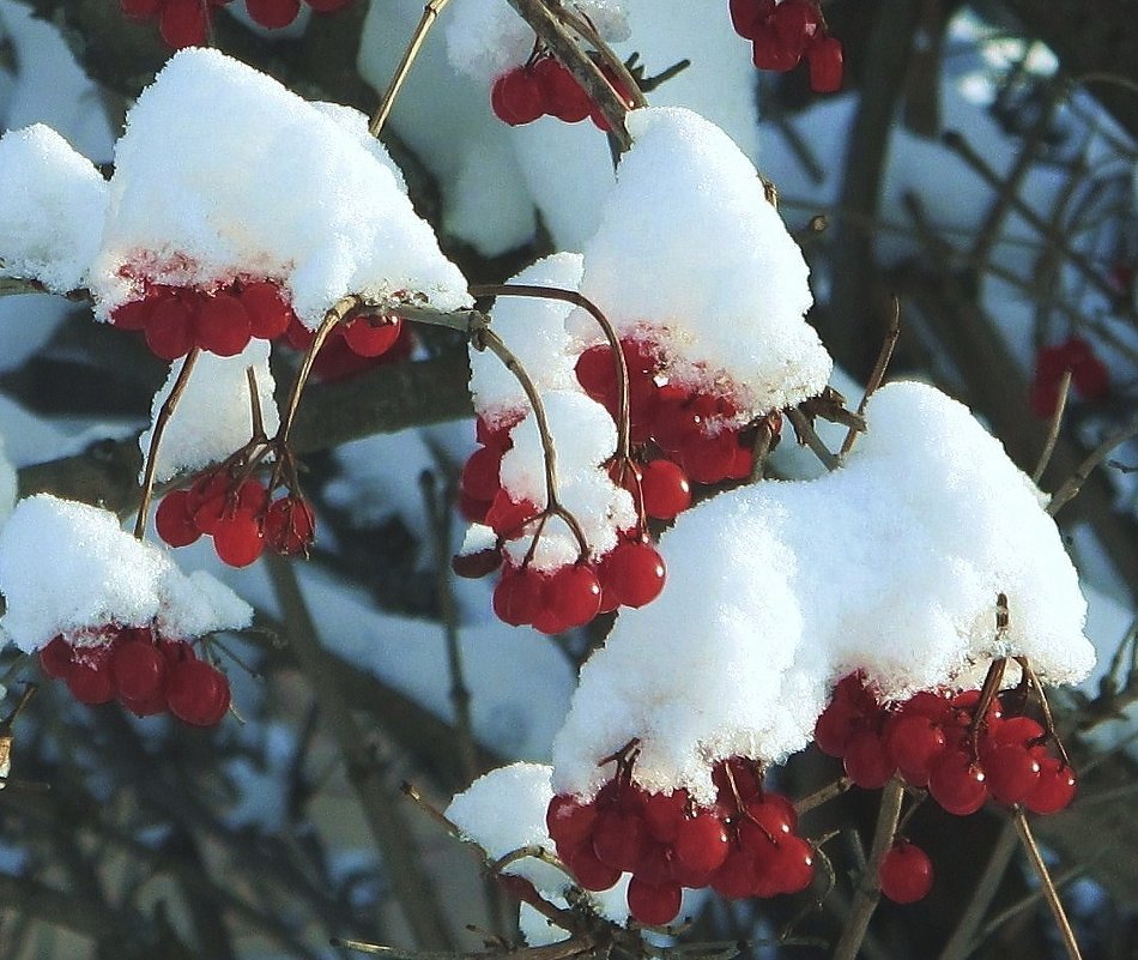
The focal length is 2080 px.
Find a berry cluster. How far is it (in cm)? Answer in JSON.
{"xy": [682, 841], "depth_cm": 31.0}
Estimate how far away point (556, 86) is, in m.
0.399
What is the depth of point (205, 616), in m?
0.367
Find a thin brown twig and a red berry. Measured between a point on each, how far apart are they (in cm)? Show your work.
Thin brown twig: at (156, 440), depth ≈ 32.5 cm
Red berry: at (957, 783), depth ≈ 32.8 cm
Gap in the image plane ≈ 13.7 cm
Depth gap = 32.8 − 32.5 = 0.3 cm
Straight-line distance = √(gap in the image plane² + depth gap²) = √(13.7² + 0.3²) = 13.7 cm
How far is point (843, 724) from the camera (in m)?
0.338
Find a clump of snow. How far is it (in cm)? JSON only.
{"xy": [831, 599], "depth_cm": 32.6}
